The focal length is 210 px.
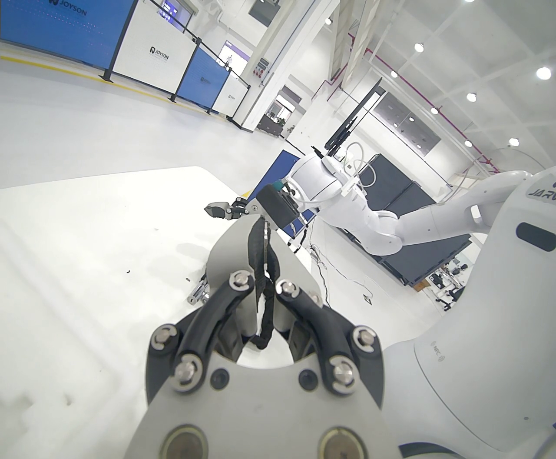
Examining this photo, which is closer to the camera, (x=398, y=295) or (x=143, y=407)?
(x=143, y=407)

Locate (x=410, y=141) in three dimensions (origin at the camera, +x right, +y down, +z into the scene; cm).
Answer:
(427.9, -271.0, 593.3)

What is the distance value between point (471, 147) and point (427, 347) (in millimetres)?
8262

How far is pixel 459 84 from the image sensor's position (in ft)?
14.76

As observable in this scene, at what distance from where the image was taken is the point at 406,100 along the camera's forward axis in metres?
5.73

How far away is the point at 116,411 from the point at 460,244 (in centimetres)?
502.6

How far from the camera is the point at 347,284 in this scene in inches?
100.82

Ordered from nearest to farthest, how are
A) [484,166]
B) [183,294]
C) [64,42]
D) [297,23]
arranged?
[183,294] < [64,42] < [297,23] < [484,166]

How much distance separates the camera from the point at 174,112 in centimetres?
337.2

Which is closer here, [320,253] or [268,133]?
[320,253]

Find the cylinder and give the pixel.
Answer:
[197, 297]

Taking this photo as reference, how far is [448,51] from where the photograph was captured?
391.4cm

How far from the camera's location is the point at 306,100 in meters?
6.44

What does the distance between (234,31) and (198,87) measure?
258.9 cm

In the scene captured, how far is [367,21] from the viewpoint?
4.19 m

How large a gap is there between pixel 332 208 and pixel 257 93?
5.67 meters

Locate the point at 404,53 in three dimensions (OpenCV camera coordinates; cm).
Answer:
(348.9, -452.6, 483.3)

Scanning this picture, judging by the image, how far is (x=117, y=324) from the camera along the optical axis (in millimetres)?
262
